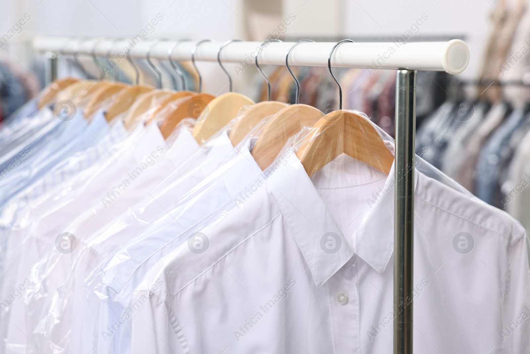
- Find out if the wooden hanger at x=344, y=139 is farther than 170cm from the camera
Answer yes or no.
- no
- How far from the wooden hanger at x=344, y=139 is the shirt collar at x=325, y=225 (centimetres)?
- They're about 13.2cm apart.
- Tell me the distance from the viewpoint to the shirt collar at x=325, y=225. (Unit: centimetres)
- It's 104.2cm away.
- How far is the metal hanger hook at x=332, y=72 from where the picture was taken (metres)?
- Its depth is about 1.049m.
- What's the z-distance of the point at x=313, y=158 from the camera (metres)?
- Maybe 1.060m.
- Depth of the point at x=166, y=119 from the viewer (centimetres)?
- About 131.6cm from the camera.
